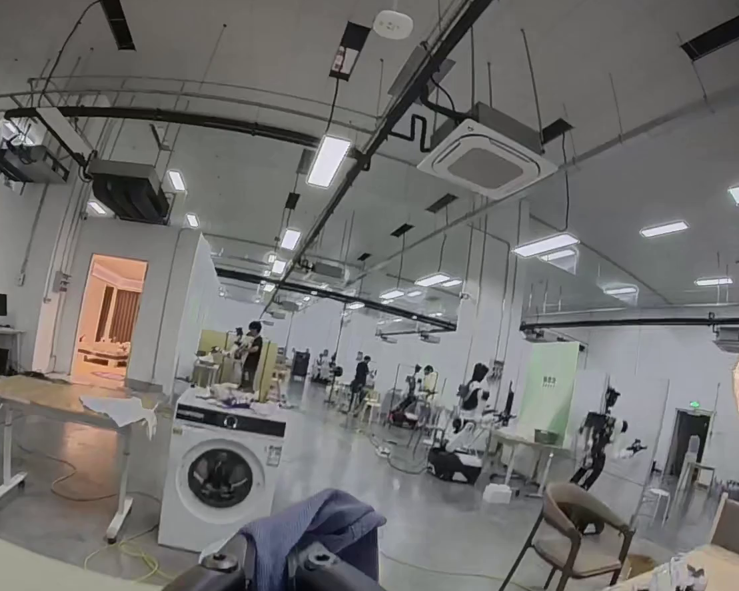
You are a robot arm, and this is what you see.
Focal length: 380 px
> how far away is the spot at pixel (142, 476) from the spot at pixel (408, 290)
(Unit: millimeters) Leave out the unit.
7167
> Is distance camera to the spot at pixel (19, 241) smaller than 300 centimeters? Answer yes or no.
no
